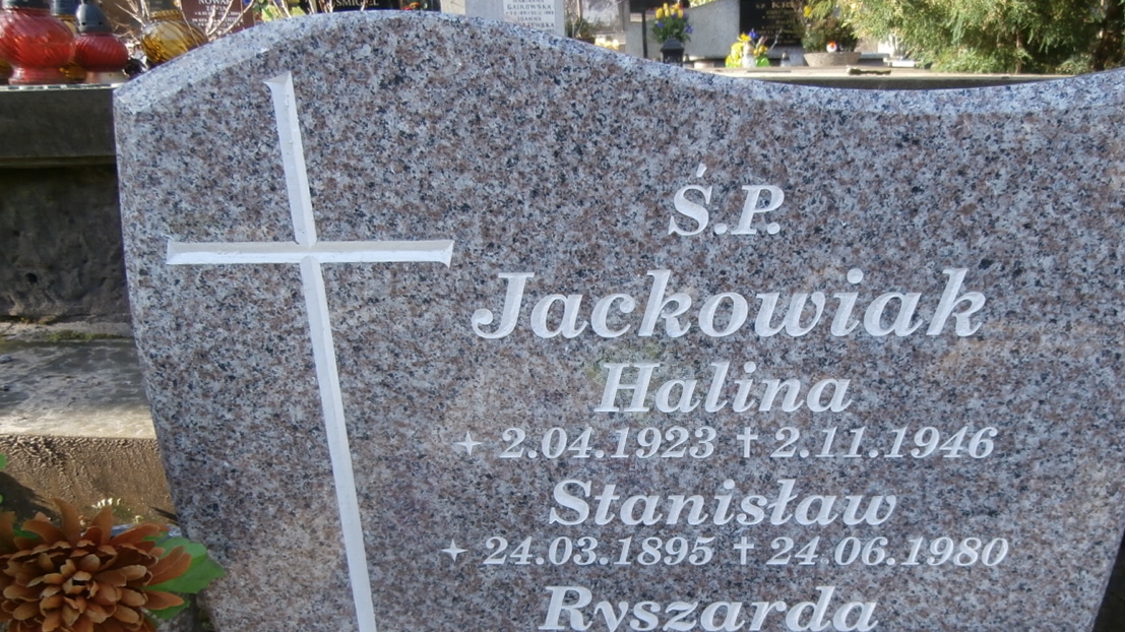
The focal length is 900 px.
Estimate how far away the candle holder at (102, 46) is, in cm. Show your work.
Endpoints: (82, 0), (126, 79)
Actual size ≈ 18.2 cm
Size in the image = √((126 - 82)² + (79 - 0)²) = 90 px
Distance = focal length × actual size / size in the image = 900 × 18.2 / 90 = 182.0 cm
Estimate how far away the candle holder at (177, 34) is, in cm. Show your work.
Endpoints: (147, 62), (205, 35)
Actual size ≈ 14.7 cm
Size in the image = √((205 - 147)² + (62 - 35)²) = 64 px
Distance = focal length × actual size / size in the image = 900 × 14.7 / 64 = 206.7 cm
